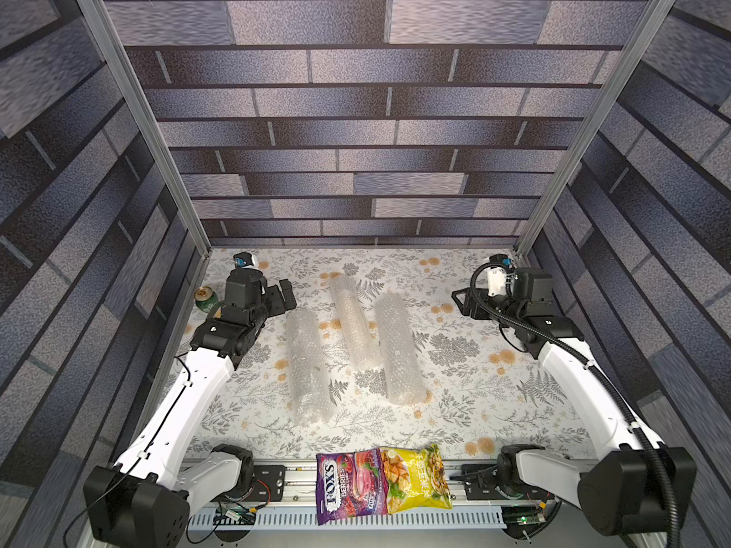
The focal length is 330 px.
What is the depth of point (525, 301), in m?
0.61
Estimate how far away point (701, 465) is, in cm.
63.8
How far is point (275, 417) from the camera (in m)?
0.85
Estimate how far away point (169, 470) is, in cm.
40.8
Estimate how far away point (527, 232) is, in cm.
119.1
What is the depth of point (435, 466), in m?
0.76
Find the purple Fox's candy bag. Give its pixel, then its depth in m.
(349, 484), 0.730 m
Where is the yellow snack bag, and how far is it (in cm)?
(416, 479), 72.4 cm
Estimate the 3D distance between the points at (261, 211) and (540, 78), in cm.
89.4
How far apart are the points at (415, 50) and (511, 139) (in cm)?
38.3
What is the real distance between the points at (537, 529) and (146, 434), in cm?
78.2
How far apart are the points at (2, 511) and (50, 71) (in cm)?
76.4
